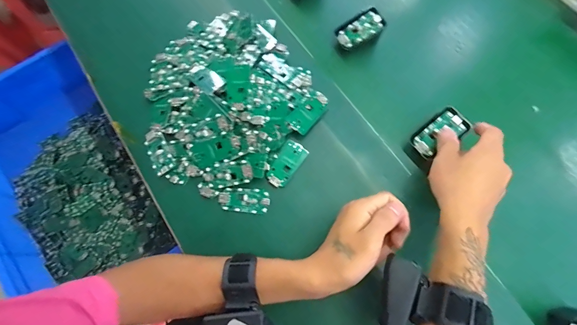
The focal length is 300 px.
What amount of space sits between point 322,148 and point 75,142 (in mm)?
707

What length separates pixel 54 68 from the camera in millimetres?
789

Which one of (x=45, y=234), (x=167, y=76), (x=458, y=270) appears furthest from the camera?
(x=45, y=234)

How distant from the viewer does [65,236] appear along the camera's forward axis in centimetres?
70.9

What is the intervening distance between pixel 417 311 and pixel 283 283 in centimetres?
12.6

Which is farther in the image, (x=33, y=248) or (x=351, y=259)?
(x=33, y=248)

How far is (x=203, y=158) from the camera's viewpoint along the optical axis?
15.50 inches

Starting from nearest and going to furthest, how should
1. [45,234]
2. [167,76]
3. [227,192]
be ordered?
[227,192] → [167,76] → [45,234]

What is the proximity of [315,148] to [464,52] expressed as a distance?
0.765 m

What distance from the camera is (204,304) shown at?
32.1 cm

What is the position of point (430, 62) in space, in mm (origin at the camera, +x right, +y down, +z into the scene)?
(442, -310, 944)

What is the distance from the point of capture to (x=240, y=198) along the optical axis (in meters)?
0.392

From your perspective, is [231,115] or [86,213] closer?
[231,115]

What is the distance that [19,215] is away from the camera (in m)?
0.729

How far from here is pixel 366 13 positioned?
0.451 m

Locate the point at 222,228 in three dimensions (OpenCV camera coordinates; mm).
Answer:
(-85, 85, 391)

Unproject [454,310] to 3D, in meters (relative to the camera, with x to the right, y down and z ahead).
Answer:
(0.143, 0.127, 0.260)

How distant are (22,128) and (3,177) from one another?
0.455 feet

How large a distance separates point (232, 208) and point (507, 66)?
89.1 cm

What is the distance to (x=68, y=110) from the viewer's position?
85.7 centimetres

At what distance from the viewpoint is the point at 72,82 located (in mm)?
827

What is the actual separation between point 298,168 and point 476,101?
80.7 centimetres
